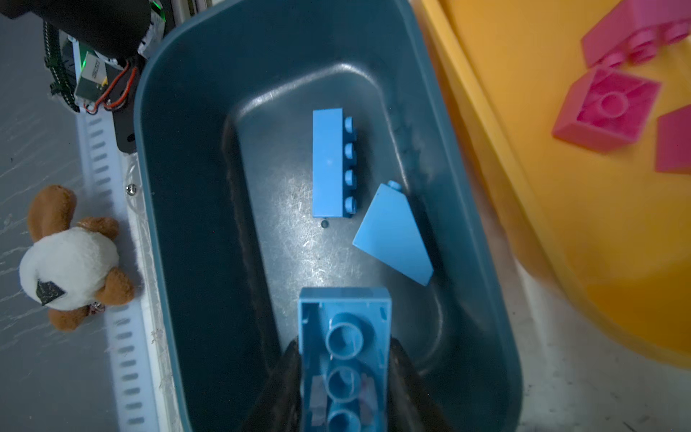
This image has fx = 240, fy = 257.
gripper to the wedge @ 393,239 move?? left right up down fwd back
Say it as you would aloud.
Answer:
twenty-eight millimetres right, thirteen millimetres up, fifty-six millimetres forward
Is the blue brick @ 344,310 within a radius of 40 millimetres around the gripper fingertips? (yes/no)
Answer:
yes
I'm aiming for the teal tray @ 179,224: left or right from here?
Answer:
left
How far must I translate sideways so my jaws align with the long brick @ 329,160? Say it as you would aloud.
Answer:
ten millimetres left
